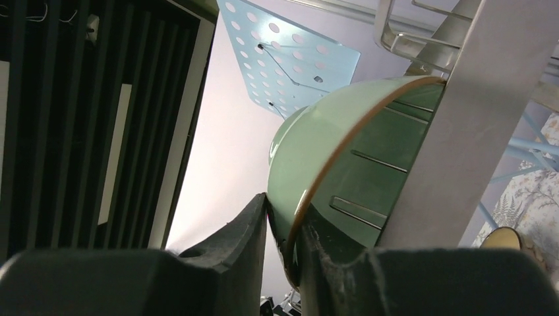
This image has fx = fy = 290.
Prompt: So how far is point (445, 110) from the pale green bowl at pixel (329, 145)? Roughly is fine.
Response: 54 millimetres.

Prompt: Looking at this photo, what's the depth of point (254, 128)? Roughly is fine.
Response: 927 millimetres.

Prompt: Report the depth value at the pale green bowl at pixel (329, 145). Roughly is fine.
Response: 106 millimetres.

Prompt: Quick check: how far is point (277, 47) from point (254, 128)? Roughly is fine.
Response: 450 millimetres.

Prompt: How long would a straight line from point (449, 233) to point (336, 119) be? Roughly is fine.
Response: 69 millimetres.

Prompt: Need depth of point (335, 172) from the camera. Roughly is fine.
Response: 152 millimetres.

Prompt: Point (445, 110): more than 50 millimetres from the lens or not?
Response: Yes.

Prompt: Quick one: depth of point (303, 139)? Roughly is fine.
Response: 124 millimetres.

